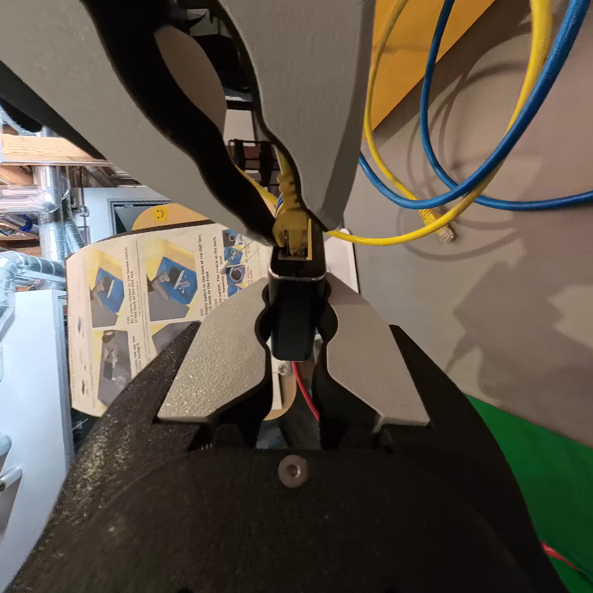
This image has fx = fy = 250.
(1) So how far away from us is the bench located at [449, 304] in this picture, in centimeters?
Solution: 24.2 centimeters.
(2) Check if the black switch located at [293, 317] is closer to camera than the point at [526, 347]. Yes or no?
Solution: Yes.
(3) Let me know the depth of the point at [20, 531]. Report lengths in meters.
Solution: 2.048 meters.
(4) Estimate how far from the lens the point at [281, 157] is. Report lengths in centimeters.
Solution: 7.8 centimeters.
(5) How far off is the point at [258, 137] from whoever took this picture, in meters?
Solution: 4.687 meters.
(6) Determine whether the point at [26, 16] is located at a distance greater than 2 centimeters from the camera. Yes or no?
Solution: Yes.
